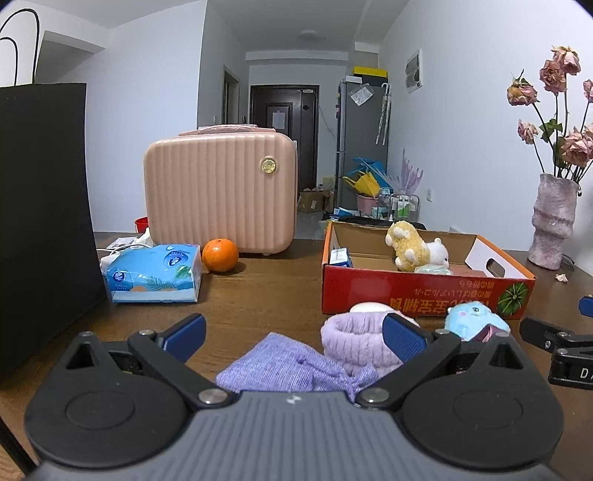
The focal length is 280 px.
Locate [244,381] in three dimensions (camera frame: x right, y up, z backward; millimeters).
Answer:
(-41, -108, -202)

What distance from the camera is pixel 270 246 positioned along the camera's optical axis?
1.707ft

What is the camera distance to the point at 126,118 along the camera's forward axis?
2351 millimetres

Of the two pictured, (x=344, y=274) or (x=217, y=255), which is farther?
(x=217, y=255)

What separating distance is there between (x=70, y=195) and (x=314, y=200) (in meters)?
4.055

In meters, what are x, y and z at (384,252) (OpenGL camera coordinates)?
(0.180, -0.010, -0.543)

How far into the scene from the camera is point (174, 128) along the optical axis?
2.411 m

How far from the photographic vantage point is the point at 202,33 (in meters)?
2.054

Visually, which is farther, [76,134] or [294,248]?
[294,248]

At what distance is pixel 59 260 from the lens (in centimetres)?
26.1

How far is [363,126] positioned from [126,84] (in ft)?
8.800

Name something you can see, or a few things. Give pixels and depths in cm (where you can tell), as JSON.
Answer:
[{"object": "blue plush monster", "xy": [471, 320], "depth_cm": 27.0}, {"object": "yellow-and-white plush sheep", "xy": [413, 250], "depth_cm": 44.8}, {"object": "black paper bag", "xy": [41, 222]}, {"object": "lilac knitted cloth", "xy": [274, 365], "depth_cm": 21.1}, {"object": "lilac fluffy ring", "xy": [352, 337]}, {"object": "red cardboard box", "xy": [426, 289], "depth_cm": 31.9}]

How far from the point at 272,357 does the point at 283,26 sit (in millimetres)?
3928

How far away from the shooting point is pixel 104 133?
7.860 ft

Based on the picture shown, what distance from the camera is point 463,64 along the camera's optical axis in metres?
1.099

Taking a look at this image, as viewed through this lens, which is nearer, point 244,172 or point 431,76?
point 244,172

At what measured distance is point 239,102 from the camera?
377.3 centimetres

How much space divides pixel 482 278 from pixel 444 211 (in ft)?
4.797
